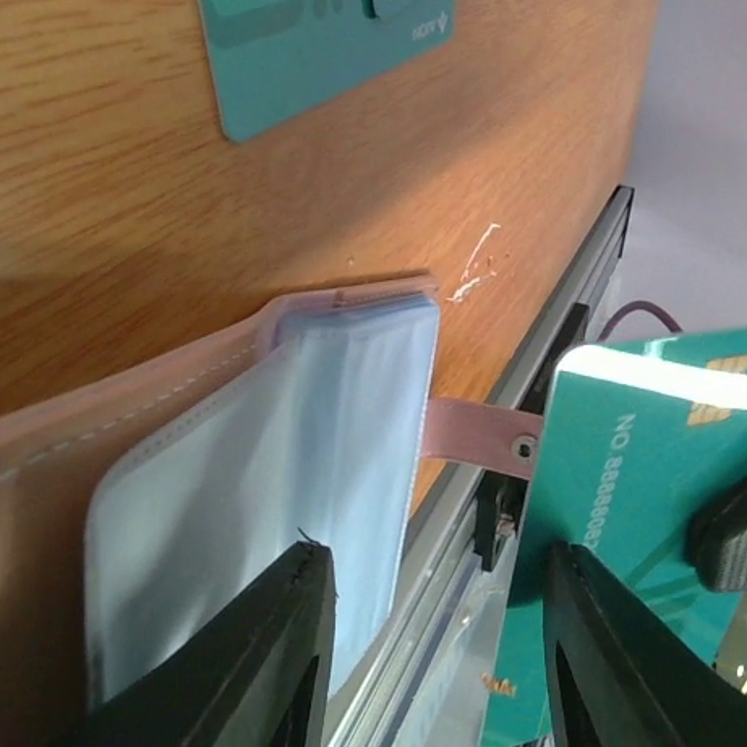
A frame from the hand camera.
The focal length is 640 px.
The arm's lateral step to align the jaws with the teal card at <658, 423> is 3.0 centimetres right.
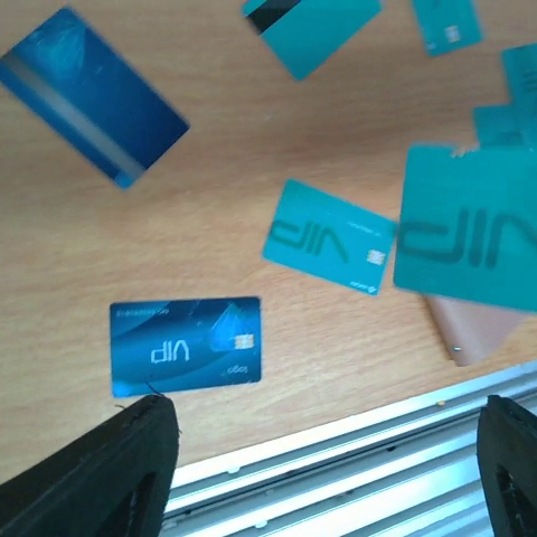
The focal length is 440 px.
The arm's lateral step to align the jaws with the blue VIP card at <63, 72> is 14.1 centimetres left.
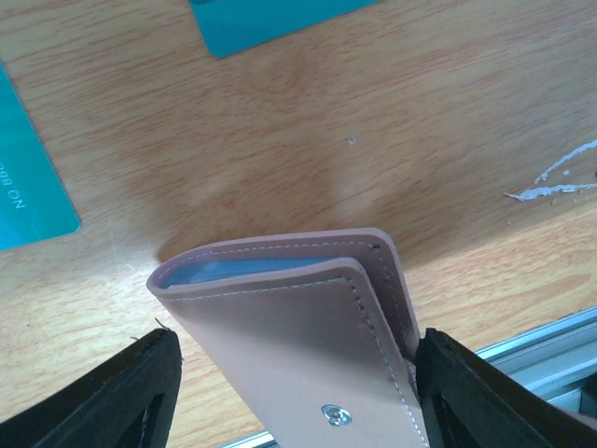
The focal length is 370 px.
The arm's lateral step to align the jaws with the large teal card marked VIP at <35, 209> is 7.8 centimetres left.
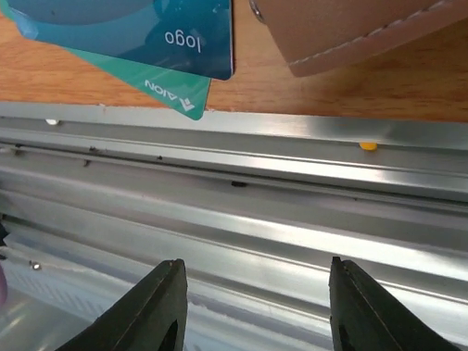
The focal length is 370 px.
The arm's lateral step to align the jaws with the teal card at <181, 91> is 2.4 centimetres left.
